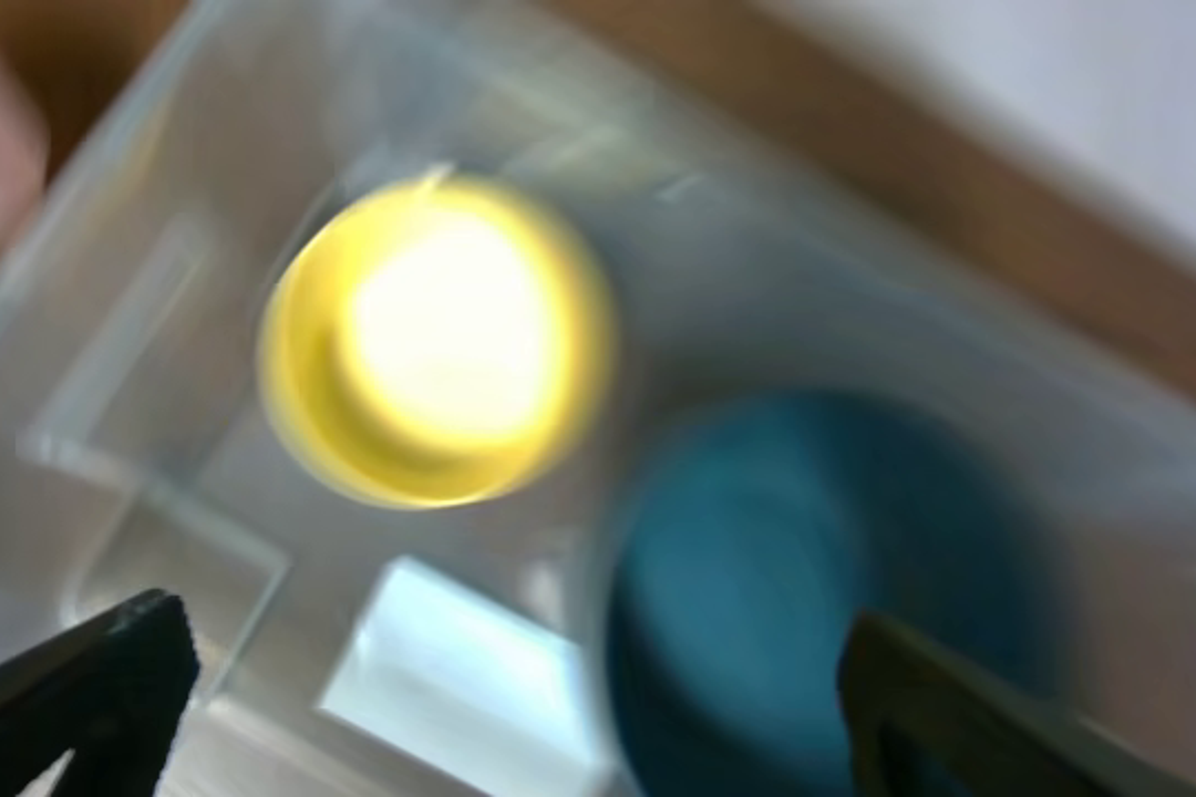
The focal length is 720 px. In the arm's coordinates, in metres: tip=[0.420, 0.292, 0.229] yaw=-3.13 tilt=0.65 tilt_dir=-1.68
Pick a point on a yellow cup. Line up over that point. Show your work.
Yellow cup: pixel (435, 355)
Where the gripper would land: (457, 582)
Offset right in the picture ≈ -0.014 m
Offset up in the picture ≈ 0.099 m
Picture right, in the arm's axes = (cos(yaw), sin(yaw)) = (cos(-3.13), sin(-3.13)) = (-1.000, -0.012)
Picture up, in the arm's axes = (-sin(yaw), cos(yaw)) = (0.012, -1.000)
Move = offset right · picture right + offset up · picture up = -0.014 · (-1.000, -0.012) + 0.099 · (0.012, -1.000) = (0.015, -0.099) m
New position = tip + move = (0.420, 0.292) + (0.015, -0.099) = (0.435, 0.193) m
Length of the move = √(0.015² + (-0.099)²) = 0.100 m
Lined up to begin with (within 0.02 m)? 0.100 ≥ 0.02, so no
